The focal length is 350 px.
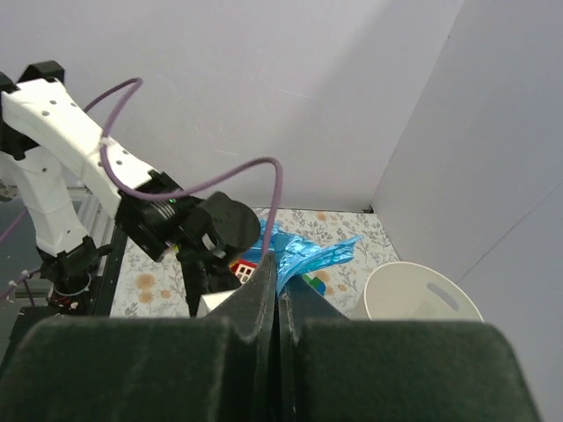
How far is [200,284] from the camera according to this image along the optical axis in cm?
38.1

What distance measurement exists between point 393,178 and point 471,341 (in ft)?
3.345

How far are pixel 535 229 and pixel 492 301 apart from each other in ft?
0.549

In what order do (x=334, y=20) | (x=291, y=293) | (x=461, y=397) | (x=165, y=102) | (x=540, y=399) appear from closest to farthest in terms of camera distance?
(x=461, y=397) < (x=291, y=293) < (x=540, y=399) < (x=334, y=20) < (x=165, y=102)

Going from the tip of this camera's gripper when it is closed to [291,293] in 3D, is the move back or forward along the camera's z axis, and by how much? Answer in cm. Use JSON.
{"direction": "back", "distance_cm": 5.2}

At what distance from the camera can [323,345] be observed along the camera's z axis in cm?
3.3

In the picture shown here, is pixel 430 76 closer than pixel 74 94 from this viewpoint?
No

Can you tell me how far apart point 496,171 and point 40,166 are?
783mm

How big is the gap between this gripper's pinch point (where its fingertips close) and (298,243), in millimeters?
27

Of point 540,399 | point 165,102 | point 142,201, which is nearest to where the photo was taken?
point 142,201

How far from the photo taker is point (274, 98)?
0.827 metres

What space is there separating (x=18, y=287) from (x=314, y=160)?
0.740 meters

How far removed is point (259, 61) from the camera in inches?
29.96

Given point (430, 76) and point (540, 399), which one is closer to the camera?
point (540, 399)

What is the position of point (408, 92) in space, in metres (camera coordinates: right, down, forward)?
(0.323, -0.312, 0.876)

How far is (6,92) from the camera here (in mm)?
377

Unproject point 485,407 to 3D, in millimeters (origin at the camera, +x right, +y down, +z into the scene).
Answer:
(17, 16, 29)

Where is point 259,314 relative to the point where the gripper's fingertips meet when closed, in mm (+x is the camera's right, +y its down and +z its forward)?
(-4, 4, -68)

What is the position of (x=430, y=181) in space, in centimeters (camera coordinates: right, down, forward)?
(36.8, -8.2, 85.1)

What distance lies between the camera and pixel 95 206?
34.11 inches

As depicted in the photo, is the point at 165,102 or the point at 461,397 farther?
the point at 165,102

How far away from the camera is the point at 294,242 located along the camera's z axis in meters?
0.123

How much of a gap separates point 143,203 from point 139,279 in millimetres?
416

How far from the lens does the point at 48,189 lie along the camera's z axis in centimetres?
50.7

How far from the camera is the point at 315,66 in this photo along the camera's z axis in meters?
0.790

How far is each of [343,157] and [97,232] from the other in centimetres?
66.6

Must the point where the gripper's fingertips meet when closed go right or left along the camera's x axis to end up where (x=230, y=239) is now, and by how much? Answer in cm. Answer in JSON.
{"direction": "left", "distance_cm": 4.9}
